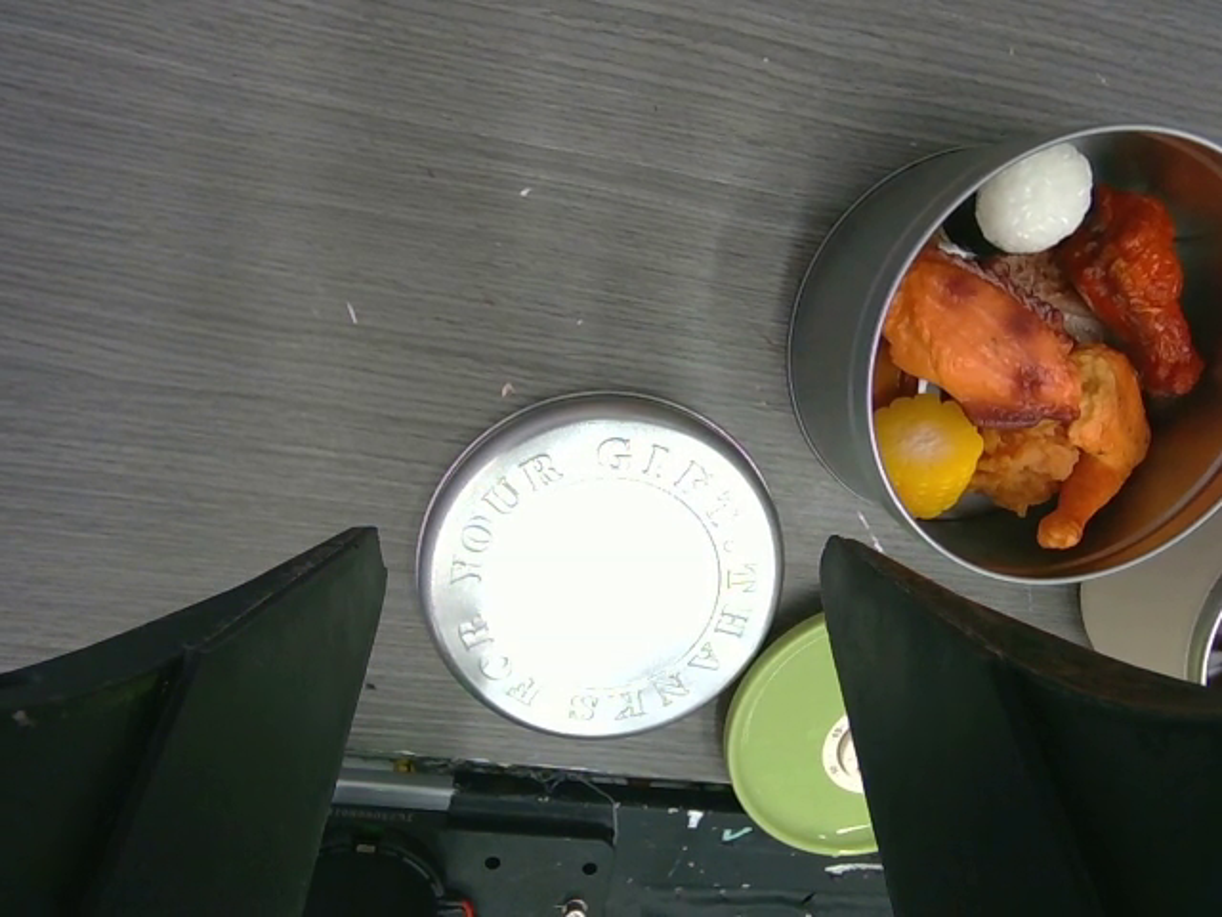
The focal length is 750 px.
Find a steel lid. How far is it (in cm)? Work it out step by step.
Location: (598, 564)
Endpoints: (417, 566), (781, 566)
Apparent span = 781 − 417 = 364 px
True span ≈ 13.1 cm
Depth = focal length × true span / apparent span = 750 × 13.1 / 364 = 27.0 cm
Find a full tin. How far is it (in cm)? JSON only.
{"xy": [841, 363], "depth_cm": 22.2}
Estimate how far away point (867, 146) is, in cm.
24.9
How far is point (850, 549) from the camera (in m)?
0.134
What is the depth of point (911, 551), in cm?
29.4
